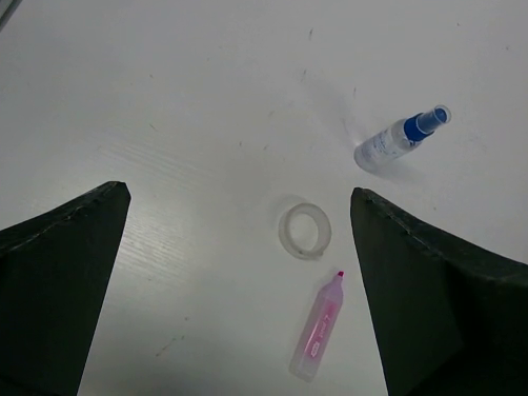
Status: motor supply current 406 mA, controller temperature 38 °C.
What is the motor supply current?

406 mA

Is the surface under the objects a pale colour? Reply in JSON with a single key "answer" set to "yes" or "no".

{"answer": "yes"}

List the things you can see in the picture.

There is a clear bottle with a blue top, a whitish ring, a pink marker and two dark gripper fingers on a pale surface.

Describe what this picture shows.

Seen from above, a pink marker, a pale ring and a small clear bottle with a blue top are spread out on a whitish surface, with dark gripper fingers at the sides.

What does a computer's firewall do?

Blocks unwanted network traffic

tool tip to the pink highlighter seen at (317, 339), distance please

29.4 cm

